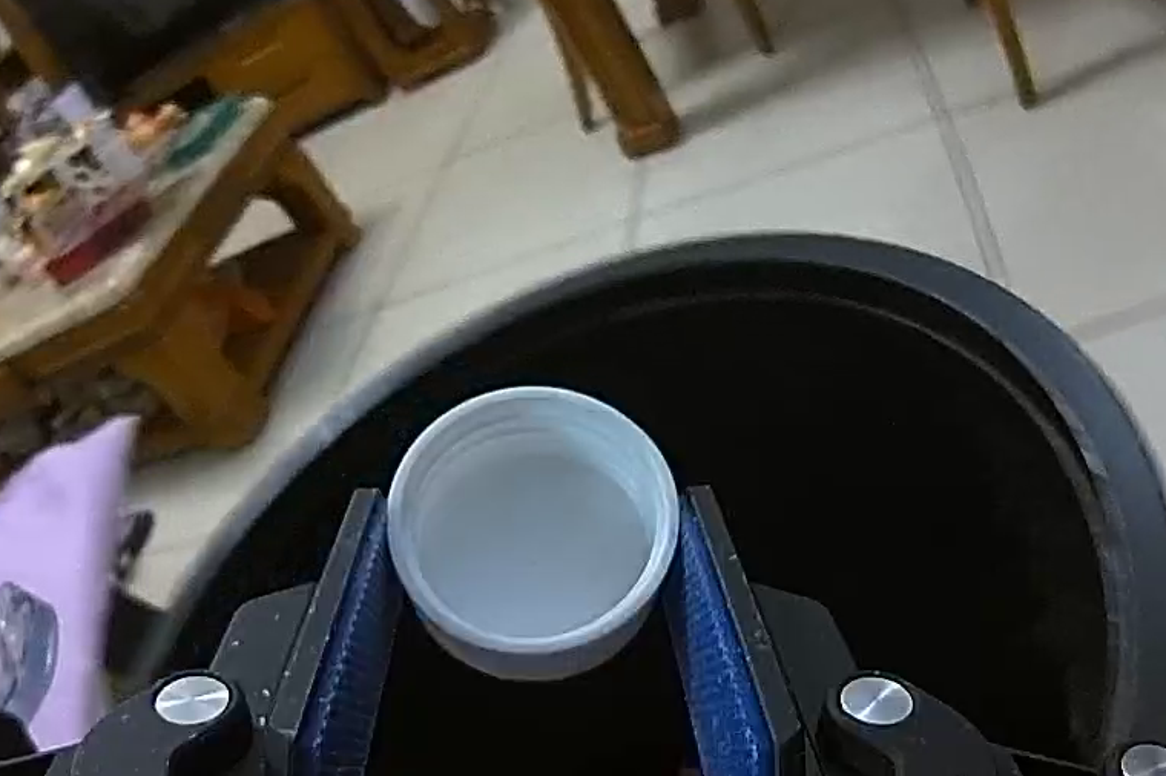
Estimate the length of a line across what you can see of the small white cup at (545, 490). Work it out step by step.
Real size ≈ 3.7 cm
Edges: (464, 661), (590, 398)
Size in pixels = √((590 − 464)² + (661 − 398)²) = 292 px
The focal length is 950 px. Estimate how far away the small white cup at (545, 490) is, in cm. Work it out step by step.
Distance = focal length × real size ÷ size in pixels = 950 × 3.7 ÷ 292 = 12.0 cm
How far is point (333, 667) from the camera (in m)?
0.087
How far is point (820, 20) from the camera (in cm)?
209.9
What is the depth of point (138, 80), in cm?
363.1
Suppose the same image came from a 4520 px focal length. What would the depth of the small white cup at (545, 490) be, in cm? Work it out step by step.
Distance = focal length × real size ÷ size in pixels = 4520 × 3.7 ÷ 292 = 57.3 cm
